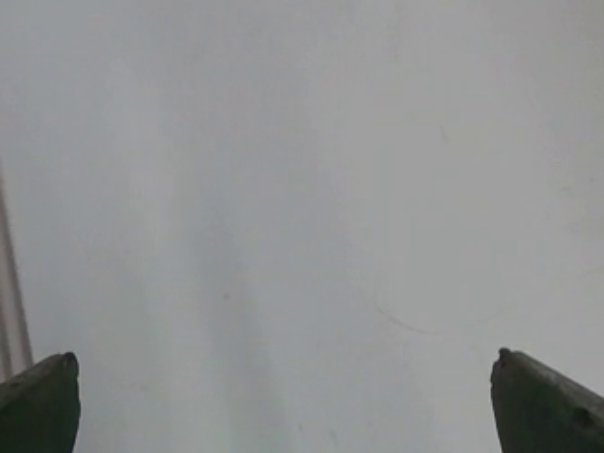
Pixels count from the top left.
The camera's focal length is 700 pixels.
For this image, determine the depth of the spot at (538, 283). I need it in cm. 37.8 centimetres
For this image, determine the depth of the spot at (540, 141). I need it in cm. 39.7 centimetres
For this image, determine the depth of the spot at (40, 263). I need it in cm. 47.2 centimetres
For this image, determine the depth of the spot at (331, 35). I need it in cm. 45.1 centimetres
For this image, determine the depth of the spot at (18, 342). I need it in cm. 46.4 centimetres
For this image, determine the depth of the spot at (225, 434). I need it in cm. 40.6 centimetres
